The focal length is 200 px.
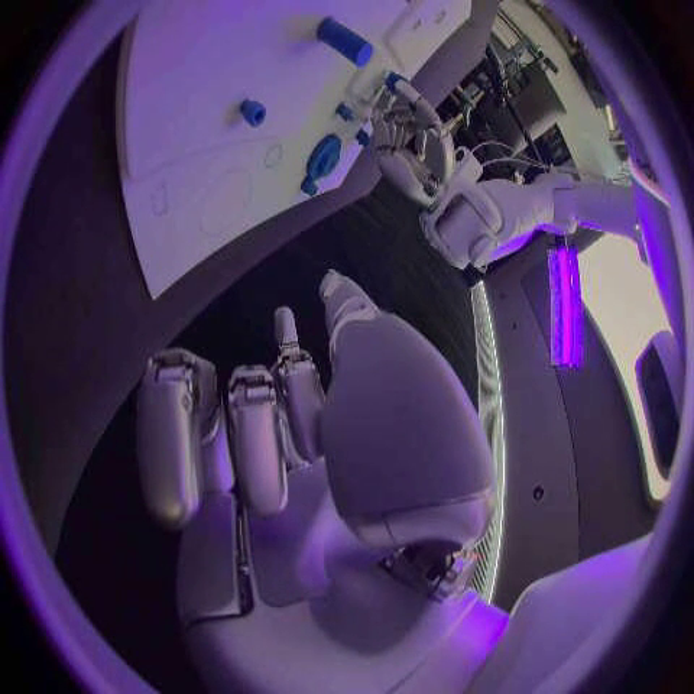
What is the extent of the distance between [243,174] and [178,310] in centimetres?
15.9

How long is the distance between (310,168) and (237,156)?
126 mm

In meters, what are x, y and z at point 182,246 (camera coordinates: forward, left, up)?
(0.135, 0.147, 0.075)

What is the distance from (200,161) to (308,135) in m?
0.132

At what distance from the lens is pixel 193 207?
0.117 m

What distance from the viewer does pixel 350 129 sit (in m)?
0.222

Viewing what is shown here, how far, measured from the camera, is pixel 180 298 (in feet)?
0.616

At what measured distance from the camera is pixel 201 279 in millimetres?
210

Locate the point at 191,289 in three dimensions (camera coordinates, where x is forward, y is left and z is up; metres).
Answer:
(0.200, 0.191, 0.059)

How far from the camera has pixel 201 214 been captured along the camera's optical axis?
0.132 m

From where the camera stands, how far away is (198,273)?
197mm

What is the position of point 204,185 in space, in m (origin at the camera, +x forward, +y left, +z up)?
(0.113, 0.110, 0.105)

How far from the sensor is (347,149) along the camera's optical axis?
0.269 m

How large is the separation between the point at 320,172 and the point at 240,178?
0.133 meters

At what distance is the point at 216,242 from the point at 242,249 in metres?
0.085

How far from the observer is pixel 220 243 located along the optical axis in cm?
18.6

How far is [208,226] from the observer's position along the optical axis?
0.151 metres
